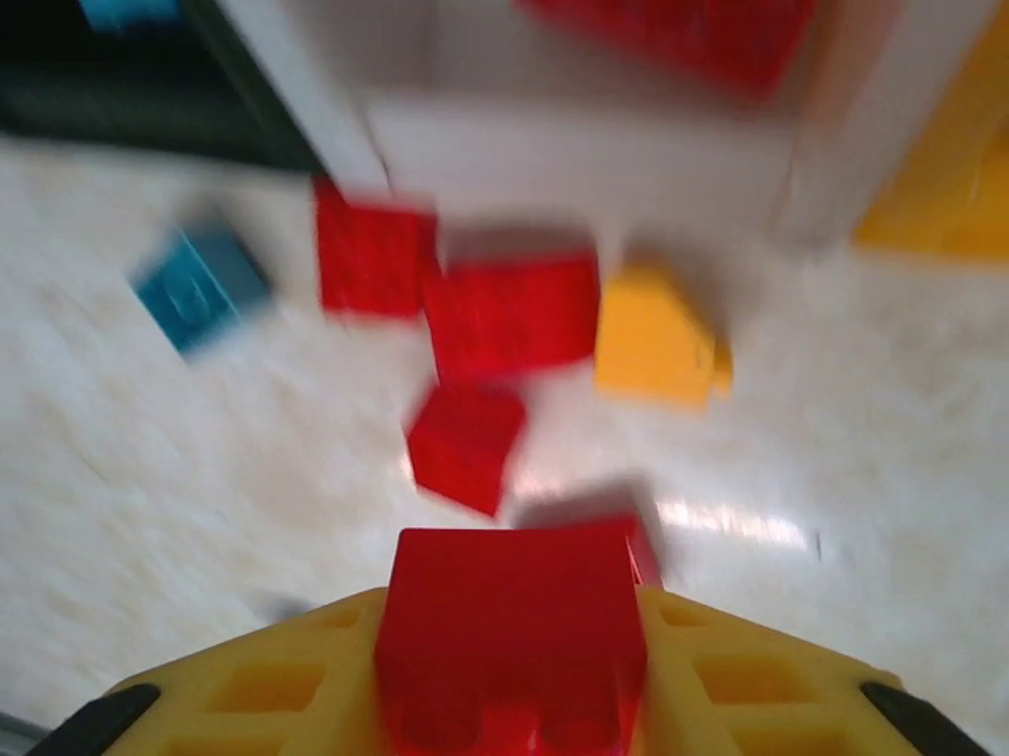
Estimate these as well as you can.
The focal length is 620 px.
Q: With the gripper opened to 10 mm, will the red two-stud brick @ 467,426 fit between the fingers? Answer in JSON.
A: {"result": false}
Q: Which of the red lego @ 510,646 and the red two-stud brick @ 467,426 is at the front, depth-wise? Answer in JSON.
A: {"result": "red lego"}
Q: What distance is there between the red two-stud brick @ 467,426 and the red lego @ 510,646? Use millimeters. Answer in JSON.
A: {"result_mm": 110}
